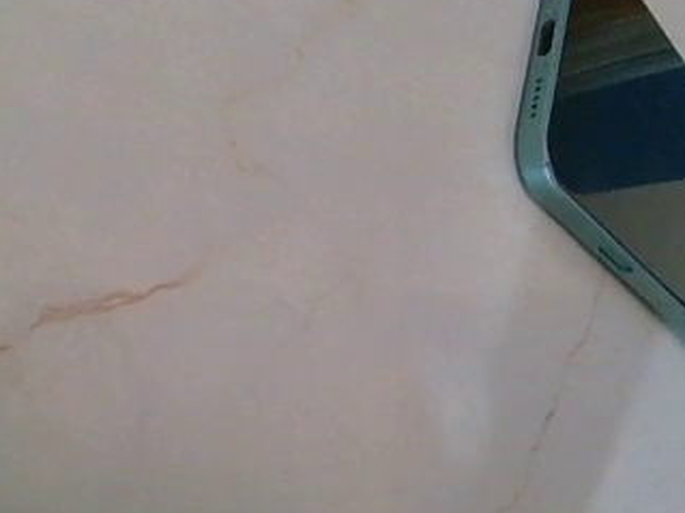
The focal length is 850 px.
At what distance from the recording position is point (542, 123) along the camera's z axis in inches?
8.02

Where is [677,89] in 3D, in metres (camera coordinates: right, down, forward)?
(0.097, -0.048, 0.264)

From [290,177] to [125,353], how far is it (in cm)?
4.5

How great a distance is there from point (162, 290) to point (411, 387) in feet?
0.216

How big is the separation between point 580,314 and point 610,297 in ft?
0.066

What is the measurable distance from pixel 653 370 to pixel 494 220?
10.3cm

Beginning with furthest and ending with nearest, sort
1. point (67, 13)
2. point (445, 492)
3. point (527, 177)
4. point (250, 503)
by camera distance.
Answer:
point (527, 177)
point (445, 492)
point (250, 503)
point (67, 13)

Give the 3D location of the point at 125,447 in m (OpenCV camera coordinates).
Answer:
(-0.031, 0.027, 0.117)

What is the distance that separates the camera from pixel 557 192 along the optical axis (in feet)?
0.680

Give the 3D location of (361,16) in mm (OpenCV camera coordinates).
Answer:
(3, -45, 163)

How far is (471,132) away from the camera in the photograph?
192 millimetres

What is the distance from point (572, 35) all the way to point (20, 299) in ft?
0.512

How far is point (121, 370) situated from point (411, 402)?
71mm

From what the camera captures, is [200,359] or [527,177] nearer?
[200,359]

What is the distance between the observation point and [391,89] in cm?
17.0

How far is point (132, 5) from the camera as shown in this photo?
0.122m

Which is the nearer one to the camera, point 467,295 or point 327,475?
point 327,475

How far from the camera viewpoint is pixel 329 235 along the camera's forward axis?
15.4cm

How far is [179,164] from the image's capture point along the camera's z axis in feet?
0.417

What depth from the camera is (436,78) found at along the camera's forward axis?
18.2 cm

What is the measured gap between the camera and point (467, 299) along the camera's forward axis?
188 millimetres

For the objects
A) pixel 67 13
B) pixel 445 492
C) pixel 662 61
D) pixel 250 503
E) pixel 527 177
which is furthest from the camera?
pixel 662 61

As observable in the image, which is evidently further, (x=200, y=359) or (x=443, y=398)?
(x=443, y=398)
